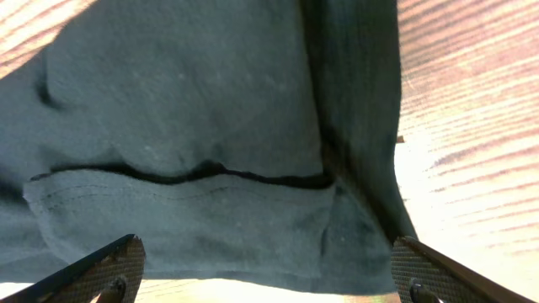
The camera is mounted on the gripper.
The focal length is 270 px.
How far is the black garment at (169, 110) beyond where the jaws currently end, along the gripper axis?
2.3 inches

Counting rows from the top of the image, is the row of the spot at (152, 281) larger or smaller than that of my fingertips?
larger

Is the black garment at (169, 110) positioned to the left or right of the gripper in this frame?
left

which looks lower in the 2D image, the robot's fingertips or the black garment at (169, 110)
the robot's fingertips

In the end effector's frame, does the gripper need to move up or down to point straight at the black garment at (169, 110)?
up

